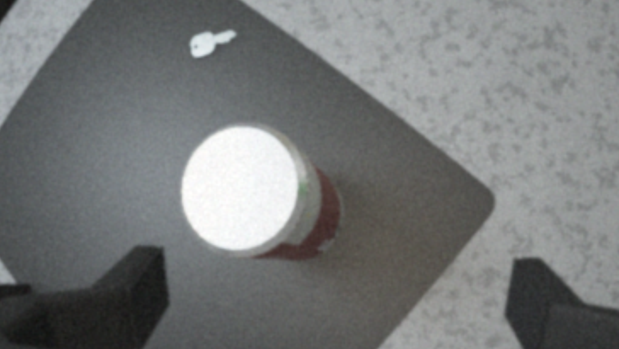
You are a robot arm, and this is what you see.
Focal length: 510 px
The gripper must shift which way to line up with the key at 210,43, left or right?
Left.

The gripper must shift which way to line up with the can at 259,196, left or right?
Left.

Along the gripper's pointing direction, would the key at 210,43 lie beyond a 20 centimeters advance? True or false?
true

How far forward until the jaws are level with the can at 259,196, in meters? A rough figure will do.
Approx. 0.10 meters.

